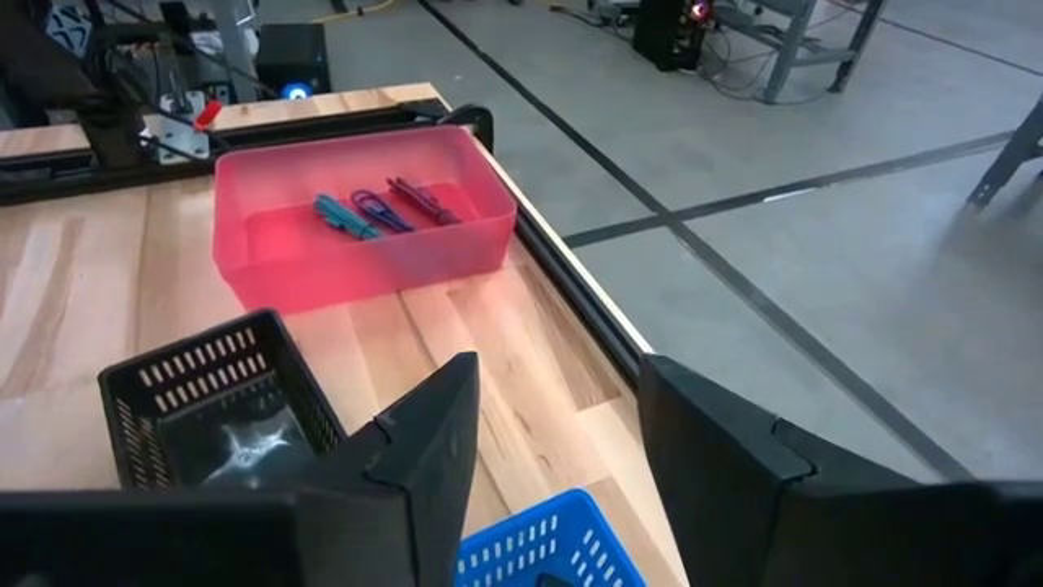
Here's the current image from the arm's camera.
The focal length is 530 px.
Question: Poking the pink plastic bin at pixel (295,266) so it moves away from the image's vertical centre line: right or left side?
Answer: right

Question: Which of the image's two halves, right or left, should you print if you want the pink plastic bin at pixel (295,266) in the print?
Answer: left

